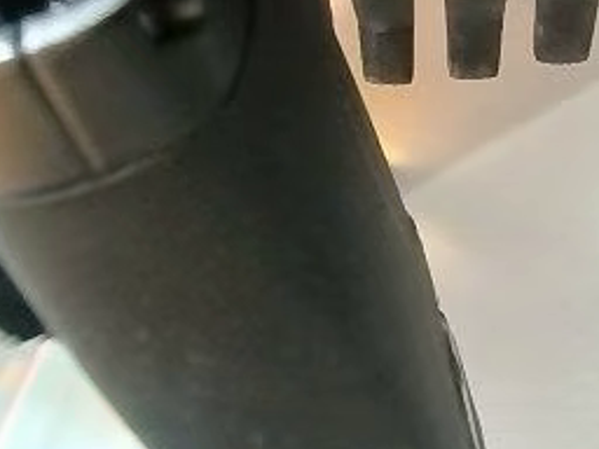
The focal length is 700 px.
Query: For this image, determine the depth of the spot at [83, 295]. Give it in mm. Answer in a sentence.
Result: From where the picture was taken, the spot at [83, 295] is about 64 mm away.
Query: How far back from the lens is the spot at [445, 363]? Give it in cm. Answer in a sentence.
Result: Seen from the camera, the spot at [445, 363] lies at a depth of 8.2 cm.
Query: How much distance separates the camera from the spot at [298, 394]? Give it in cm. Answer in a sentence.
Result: The spot at [298, 394] is at a depth of 7.1 cm.
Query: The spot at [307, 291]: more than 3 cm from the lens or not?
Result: yes
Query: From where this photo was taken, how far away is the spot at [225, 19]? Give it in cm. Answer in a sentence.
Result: The distance between the lens and the spot at [225, 19] is 5.3 cm.
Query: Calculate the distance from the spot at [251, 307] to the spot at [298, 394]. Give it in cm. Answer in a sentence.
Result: The actual distance between the spot at [251, 307] and the spot at [298, 394] is close to 1.2 cm.
